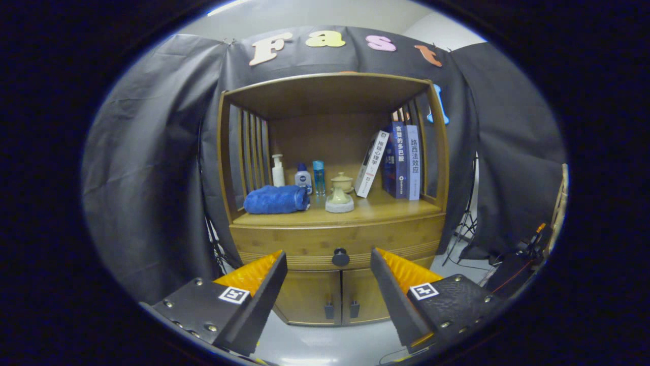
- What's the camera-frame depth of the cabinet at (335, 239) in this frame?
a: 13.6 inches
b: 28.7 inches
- a: 13.6 inches
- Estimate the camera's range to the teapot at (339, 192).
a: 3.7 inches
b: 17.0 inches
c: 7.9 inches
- b: 17.0 inches
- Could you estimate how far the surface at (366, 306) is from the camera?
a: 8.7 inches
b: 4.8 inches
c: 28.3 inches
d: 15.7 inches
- d: 15.7 inches
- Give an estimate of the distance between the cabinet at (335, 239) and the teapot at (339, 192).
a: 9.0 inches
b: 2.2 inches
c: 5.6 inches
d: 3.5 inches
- c: 5.6 inches
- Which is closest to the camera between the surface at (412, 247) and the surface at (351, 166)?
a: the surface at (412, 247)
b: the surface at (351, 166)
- a: the surface at (412, 247)
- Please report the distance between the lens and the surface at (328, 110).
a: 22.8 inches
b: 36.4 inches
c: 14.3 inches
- a: 22.8 inches
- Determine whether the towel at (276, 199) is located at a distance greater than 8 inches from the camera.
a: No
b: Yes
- b: Yes
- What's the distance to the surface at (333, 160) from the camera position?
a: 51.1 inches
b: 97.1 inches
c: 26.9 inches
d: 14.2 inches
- c: 26.9 inches
